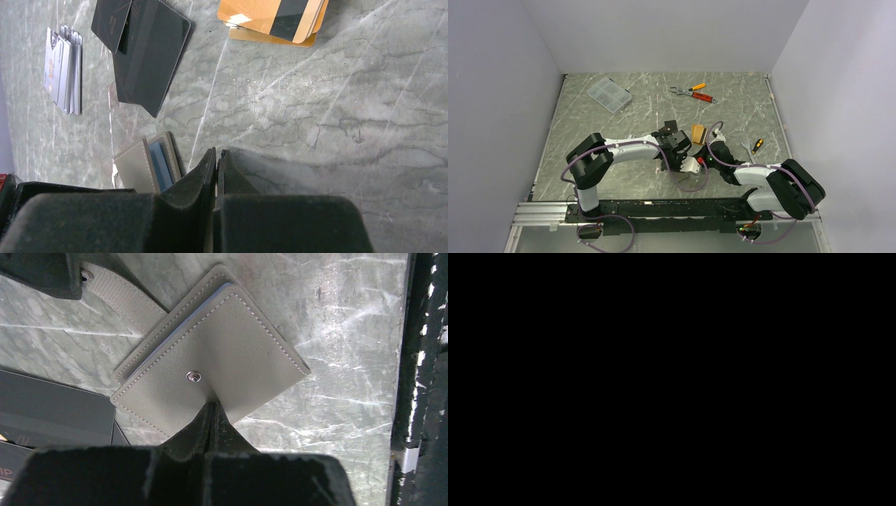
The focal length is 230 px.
Does the end effector have to travel left to line up with the orange-gold plastic cards at pixel (x=264, y=18)? Write 1 for yes and 0 for no. Answer: 0
How far ahead along the tool axis is the orange-gold plastic cards at pixel (x=264, y=18) from the TCP? Answer: 1.2 in
Is the small taupe-grey leather-like bifold wallet at pixel (x=134, y=167) on the left or right of the gripper as seen in the photo? Answer: left
How far does the hand need to go straight ahead to be even with the small taupe-grey leather-like bifold wallet at pixel (x=134, y=167)? Answer: 0.6 in
